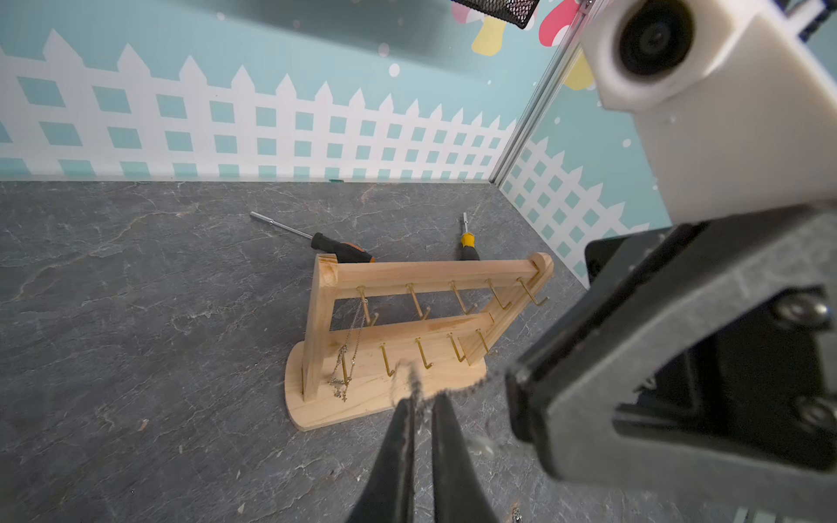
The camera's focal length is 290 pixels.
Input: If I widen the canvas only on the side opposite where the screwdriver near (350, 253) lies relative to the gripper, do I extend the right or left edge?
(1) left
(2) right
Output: (2) right
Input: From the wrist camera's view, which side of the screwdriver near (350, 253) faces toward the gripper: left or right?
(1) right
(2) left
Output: (1) right
